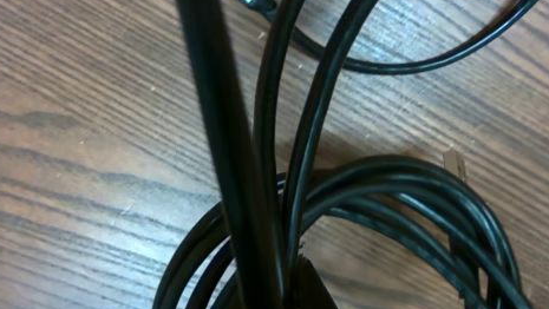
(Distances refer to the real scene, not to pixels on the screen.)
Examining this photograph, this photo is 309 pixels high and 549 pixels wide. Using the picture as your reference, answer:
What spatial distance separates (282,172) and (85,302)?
0.388ft

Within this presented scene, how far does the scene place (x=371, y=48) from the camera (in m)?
0.155

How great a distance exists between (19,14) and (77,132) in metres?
0.053

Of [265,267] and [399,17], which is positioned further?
[399,17]

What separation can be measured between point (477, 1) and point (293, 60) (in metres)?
0.078

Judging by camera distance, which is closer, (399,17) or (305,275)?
(305,275)

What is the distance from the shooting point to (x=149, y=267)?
184 mm

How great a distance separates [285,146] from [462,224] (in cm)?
7.5

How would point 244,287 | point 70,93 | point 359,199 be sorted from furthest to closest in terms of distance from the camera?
point 70,93, point 359,199, point 244,287

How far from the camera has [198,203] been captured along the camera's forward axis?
0.175 m

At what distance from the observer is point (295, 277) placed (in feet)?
0.263

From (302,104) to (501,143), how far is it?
0.286 feet

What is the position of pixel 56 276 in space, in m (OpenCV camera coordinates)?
(-0.104, 0.058, 0.188)

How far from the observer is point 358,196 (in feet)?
0.460

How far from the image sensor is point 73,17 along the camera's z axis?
0.158 m

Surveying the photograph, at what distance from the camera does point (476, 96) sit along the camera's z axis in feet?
0.516

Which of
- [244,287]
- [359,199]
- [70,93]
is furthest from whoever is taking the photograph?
[70,93]

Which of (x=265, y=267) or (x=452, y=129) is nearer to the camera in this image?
(x=265, y=267)

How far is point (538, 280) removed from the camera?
0.175m

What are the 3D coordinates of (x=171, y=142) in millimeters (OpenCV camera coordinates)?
(-45, -6, 169)

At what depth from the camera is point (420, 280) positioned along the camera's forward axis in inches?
7.02

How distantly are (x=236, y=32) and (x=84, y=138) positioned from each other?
0.268 ft

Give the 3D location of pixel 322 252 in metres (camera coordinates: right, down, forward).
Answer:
(0.022, 0.045, 0.177)
